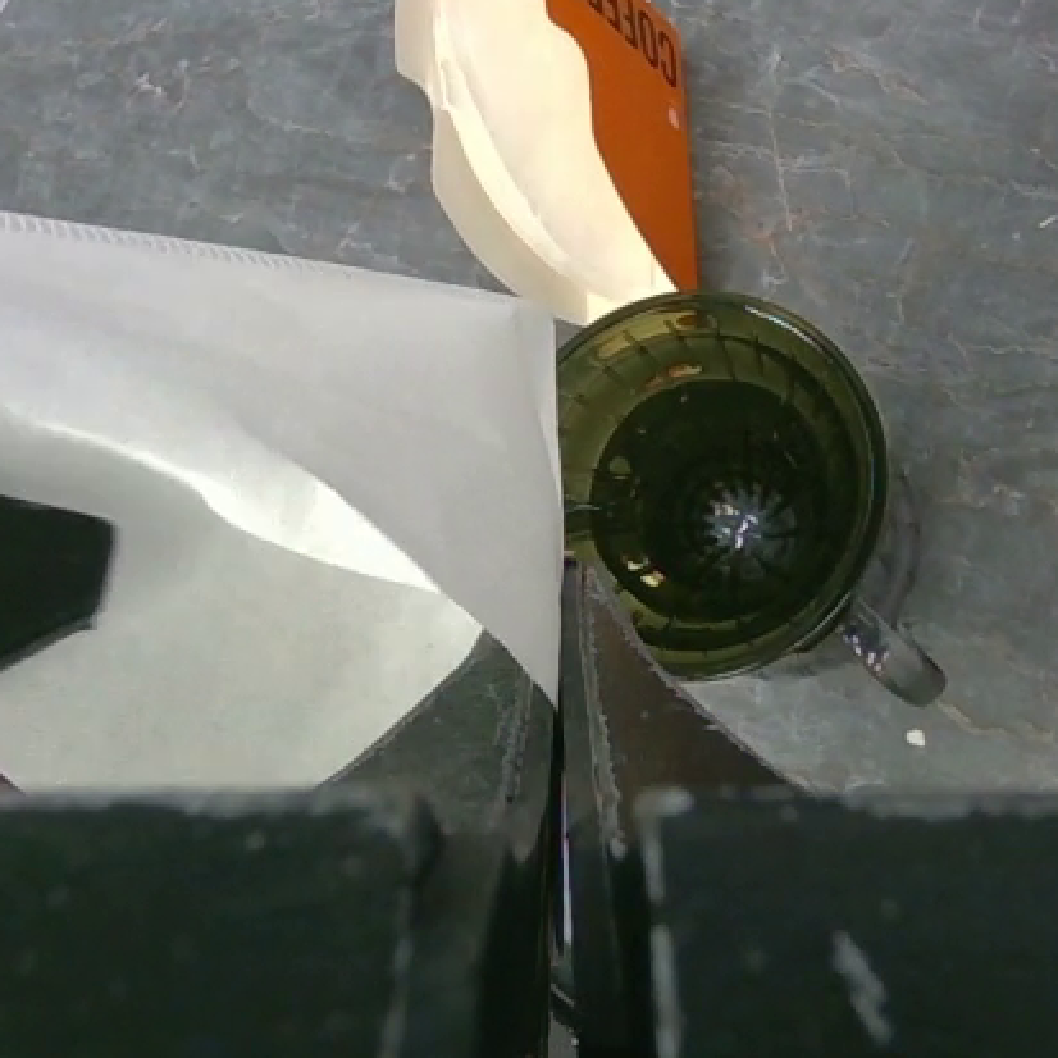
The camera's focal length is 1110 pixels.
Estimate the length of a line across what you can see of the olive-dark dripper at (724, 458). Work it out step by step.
Real size ≈ 10.2 cm
Opposite edges: (692, 292), (765, 661)
Apparent size = √((765 - 692)² + (661 - 292)²) = 376 px
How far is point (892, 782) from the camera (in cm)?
42.8
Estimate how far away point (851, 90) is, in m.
0.475
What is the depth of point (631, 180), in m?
0.427
